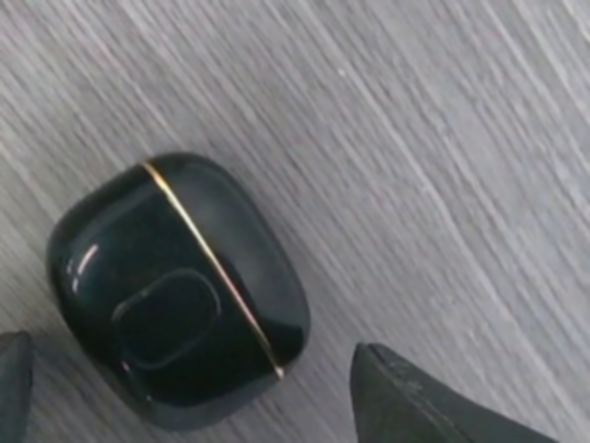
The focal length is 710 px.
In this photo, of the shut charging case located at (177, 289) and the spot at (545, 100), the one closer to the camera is the shut charging case located at (177, 289).
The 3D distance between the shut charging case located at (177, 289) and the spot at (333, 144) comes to 6 centimeters.
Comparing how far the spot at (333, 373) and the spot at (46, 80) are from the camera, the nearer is the spot at (46, 80).
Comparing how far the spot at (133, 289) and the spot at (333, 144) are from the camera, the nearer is the spot at (133, 289).
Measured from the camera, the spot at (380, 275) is 17 centimeters away.
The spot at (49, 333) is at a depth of 15 centimeters.
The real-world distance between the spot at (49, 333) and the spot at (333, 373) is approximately 7 centimeters.
